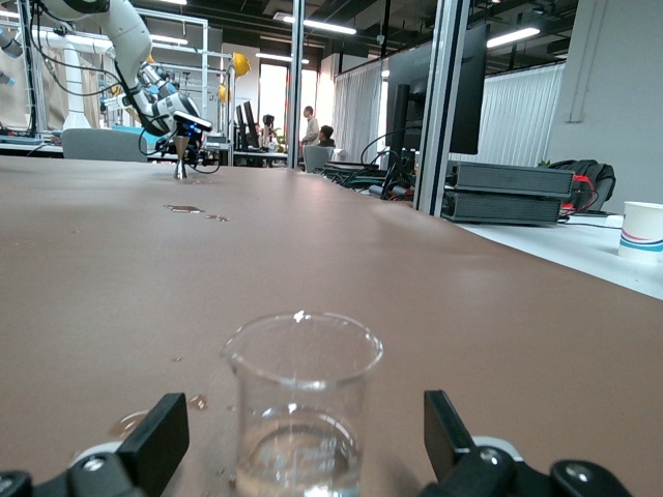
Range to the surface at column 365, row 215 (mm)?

Looks like 747 mm.

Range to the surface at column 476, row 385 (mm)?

Looks like 225 mm.

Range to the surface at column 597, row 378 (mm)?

Looks like 242 mm.

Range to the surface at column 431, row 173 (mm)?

Looks like 724 mm.

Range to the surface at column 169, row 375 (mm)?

Looks like 212 mm.

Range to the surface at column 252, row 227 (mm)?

Looks like 586 mm.

